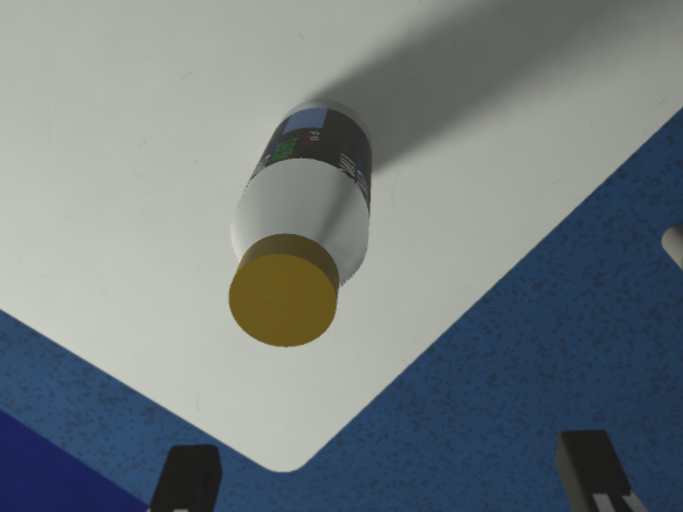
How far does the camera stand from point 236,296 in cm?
18.6

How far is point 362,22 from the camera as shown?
11.12 inches

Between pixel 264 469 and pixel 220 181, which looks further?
pixel 264 469

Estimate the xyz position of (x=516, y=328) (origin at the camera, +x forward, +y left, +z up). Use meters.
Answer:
(0.348, -0.093, -0.038)

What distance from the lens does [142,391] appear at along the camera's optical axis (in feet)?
1.24

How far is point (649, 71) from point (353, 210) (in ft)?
0.54

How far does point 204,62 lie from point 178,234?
0.09 meters

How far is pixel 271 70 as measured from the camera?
0.29 meters

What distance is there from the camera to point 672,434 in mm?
375

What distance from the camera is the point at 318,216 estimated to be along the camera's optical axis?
0.20 meters

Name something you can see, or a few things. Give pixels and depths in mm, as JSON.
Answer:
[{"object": "bottle", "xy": [301, 224], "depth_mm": 197}]

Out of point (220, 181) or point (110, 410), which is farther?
point (110, 410)

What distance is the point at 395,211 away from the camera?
321 millimetres

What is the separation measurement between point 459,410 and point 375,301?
0.09m

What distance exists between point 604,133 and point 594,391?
149 millimetres

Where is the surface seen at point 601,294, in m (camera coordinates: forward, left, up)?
(0.336, -0.134, -0.020)

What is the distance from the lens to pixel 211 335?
36.0 centimetres
